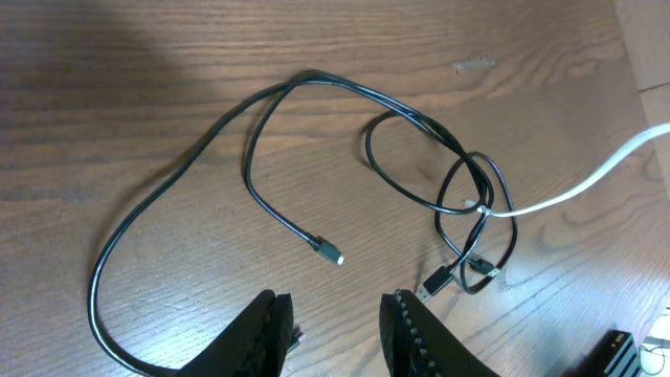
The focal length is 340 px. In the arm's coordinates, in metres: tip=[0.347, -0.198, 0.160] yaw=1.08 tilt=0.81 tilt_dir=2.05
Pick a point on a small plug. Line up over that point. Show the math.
Small plug: pixel (327, 249)
Where the gripper would land: (212, 274)
Error right in the image ≈ 0.087 m
Error up in the image ≈ 0.018 m
Image right, in the arm's axes = (cos(yaw), sin(yaw)) = (cos(1.08), sin(1.08)) = (0.471, 0.882)
Image up, in the arm's axes = (-sin(yaw), cos(yaw)) = (-0.882, 0.471)
Move = error right × image right + error up × image up = 0.087 × (0.471, 0.882) + 0.018 × (-0.882, 0.471) = (0.025, 0.085) m
Goal = tip + move = (0.347, -0.198) + (0.025, 0.085) = (0.372, -0.113) m
Length of the move = √(0.025² + 0.085²) = 0.089 m
Lined up before moving (within 0.02 m)? 0.089 ≥ 0.02, so no
